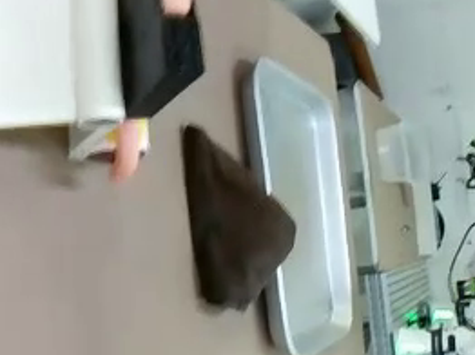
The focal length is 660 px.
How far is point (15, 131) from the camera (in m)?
0.395
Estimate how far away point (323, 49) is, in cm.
109.1
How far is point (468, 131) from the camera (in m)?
3.669
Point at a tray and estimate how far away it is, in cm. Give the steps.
Location: (289, 122)
Edges: (283, 67), (318, 354)
Span in pixels = sqrt((318 - 283)^2 + (354 - 67)^2) = 289 px
Real span: about 37.2 cm
Depth = focal length * real span / span in pixels = 660 * 37.2 / 289 = 85.0 cm
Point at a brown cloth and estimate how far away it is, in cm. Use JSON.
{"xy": [242, 230], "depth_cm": 62.5}
